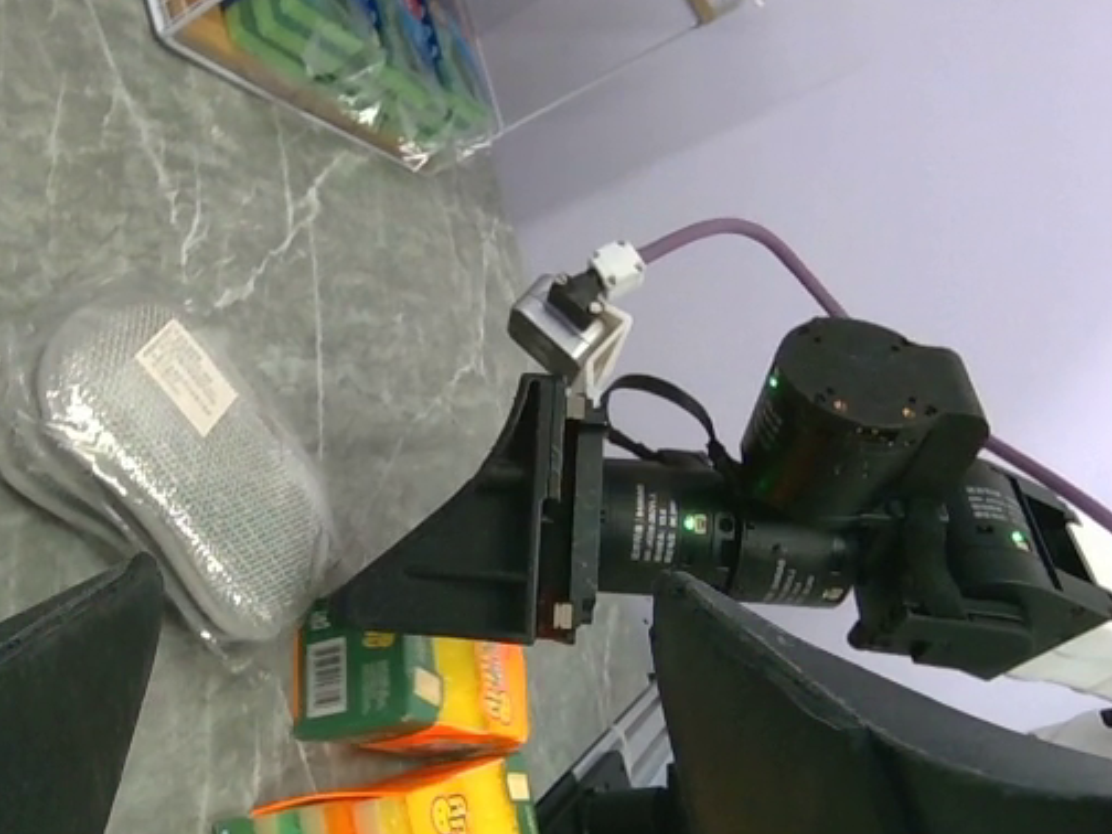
> The silvery grey pack should sit in the middle of the final image. Trimming is not allowed, only adding canvas: which side, left or right?
left
> Which image direction, right or left, takes a centred tool toward the silvery grey pack?
left
